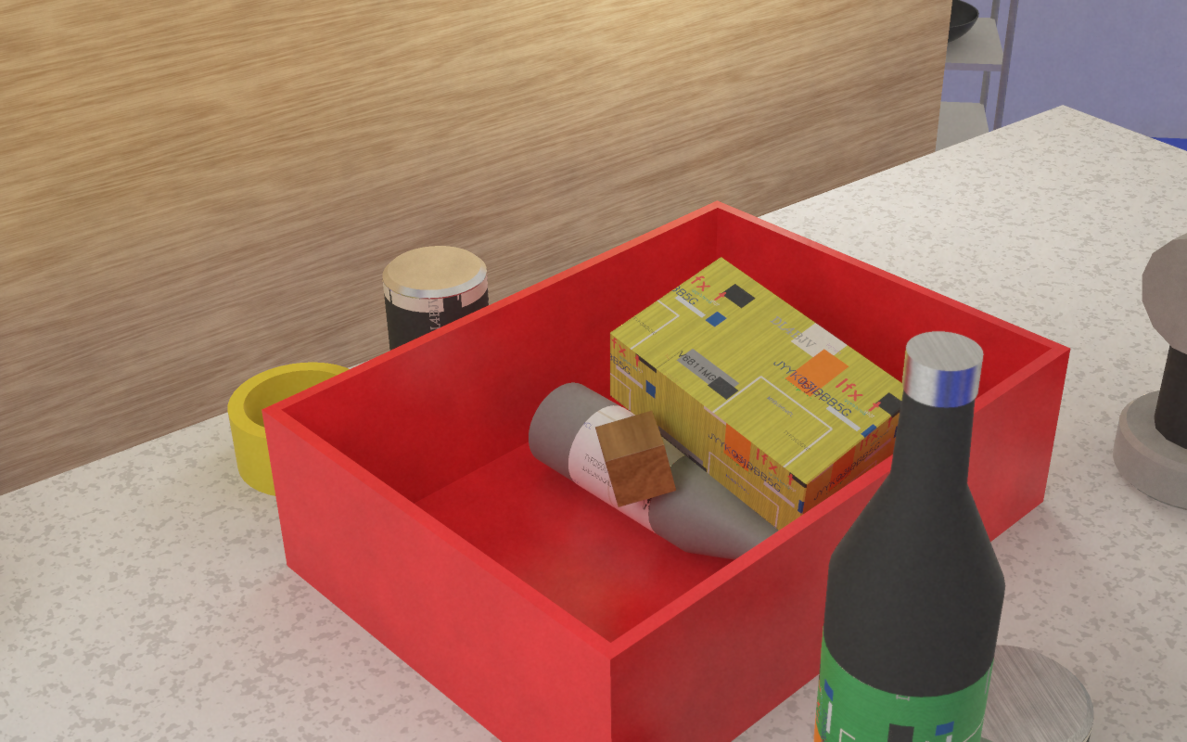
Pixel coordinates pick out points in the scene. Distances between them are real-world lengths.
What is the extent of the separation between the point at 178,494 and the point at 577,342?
29.4 cm

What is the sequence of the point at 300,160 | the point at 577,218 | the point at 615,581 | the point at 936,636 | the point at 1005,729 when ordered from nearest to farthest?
the point at 936,636
the point at 1005,729
the point at 615,581
the point at 300,160
the point at 577,218

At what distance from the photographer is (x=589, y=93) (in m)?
1.42

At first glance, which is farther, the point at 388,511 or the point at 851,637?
the point at 388,511

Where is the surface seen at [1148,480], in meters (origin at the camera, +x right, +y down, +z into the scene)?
(0.368, 0.073, 0.997)

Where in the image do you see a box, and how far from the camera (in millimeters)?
(755, 392), 898 millimeters

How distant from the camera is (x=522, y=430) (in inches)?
41.68

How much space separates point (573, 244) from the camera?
4.875ft

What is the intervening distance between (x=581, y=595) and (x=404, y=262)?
11.46 inches

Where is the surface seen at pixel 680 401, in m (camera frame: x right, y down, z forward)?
(0.053, 0.018, 0.910)

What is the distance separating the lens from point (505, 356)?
1.02m

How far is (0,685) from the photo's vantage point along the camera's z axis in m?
0.87

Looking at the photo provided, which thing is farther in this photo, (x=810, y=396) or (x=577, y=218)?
(x=577, y=218)

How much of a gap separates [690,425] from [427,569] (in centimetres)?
19.5

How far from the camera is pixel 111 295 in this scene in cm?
120.9

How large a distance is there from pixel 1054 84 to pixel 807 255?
295.4cm

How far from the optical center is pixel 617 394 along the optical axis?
38.10 inches

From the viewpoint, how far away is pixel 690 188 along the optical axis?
1.55 m

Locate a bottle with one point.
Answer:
(915,575)
